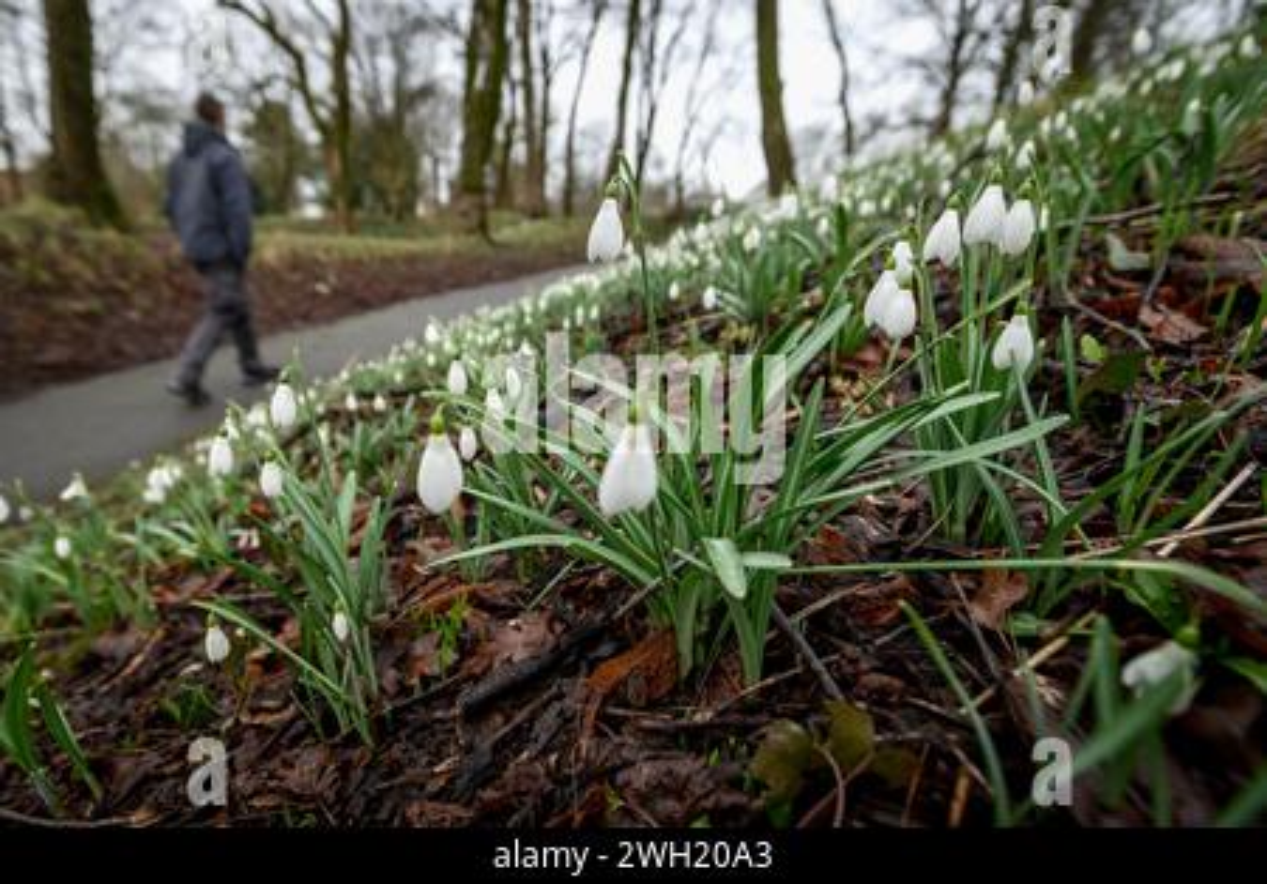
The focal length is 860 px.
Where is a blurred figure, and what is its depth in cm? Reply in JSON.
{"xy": [212, 246], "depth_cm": 485.5}
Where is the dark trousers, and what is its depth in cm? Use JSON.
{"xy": [221, 322], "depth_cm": 481.4}
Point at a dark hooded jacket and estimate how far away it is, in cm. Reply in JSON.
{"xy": [209, 198], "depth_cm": 484.7}
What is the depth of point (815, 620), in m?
1.70
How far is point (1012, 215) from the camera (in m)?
1.70
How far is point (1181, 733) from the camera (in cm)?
141.3
